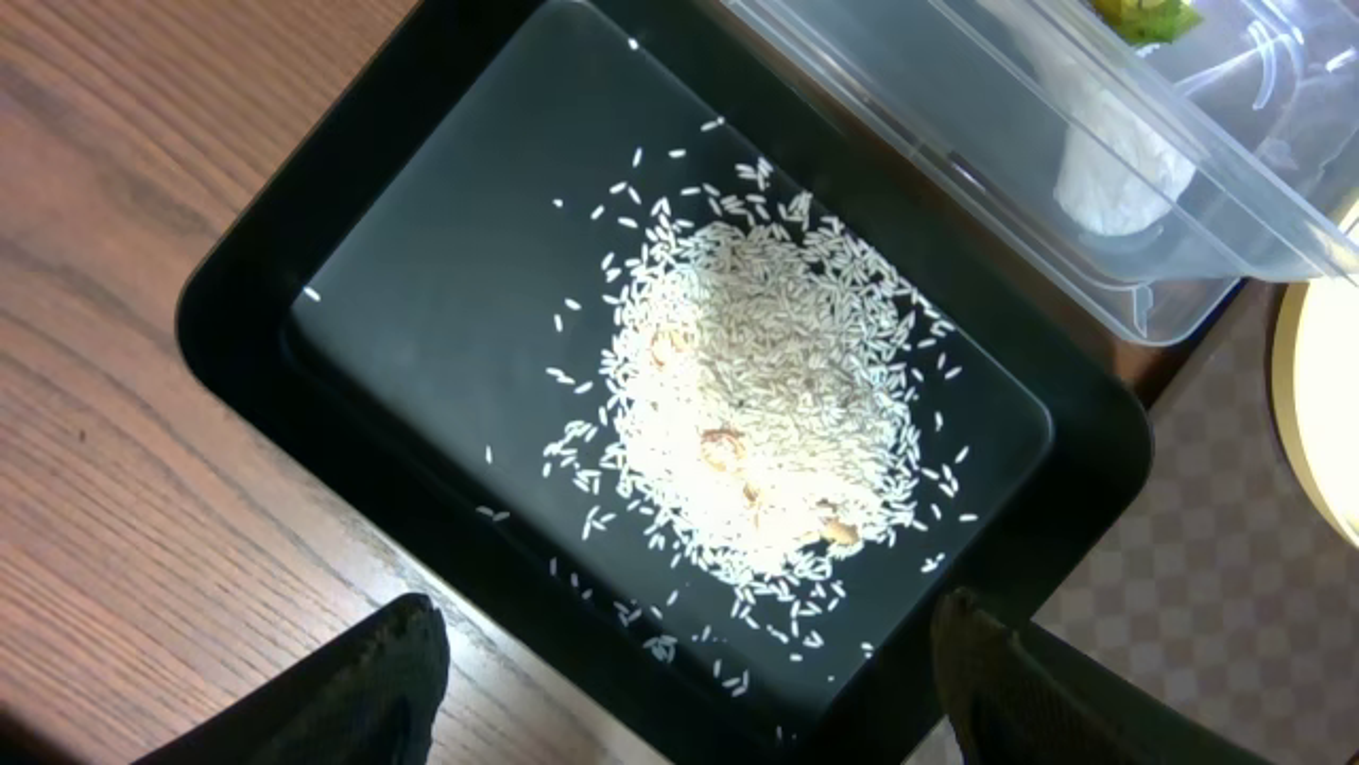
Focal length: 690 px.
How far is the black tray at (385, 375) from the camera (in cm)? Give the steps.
True size ≈ 19.2 cm
Edge pixels: (484, 606), (855, 149)
Size in pixels = sqrt((855 - 484)^2 + (606 - 149)^2) = 589 px
Depth = focal length * true size / size in pixels = 690 * 19.2 / 589 = 22.5 cm
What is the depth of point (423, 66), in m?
0.221
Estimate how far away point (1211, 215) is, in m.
0.179
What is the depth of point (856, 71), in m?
0.243
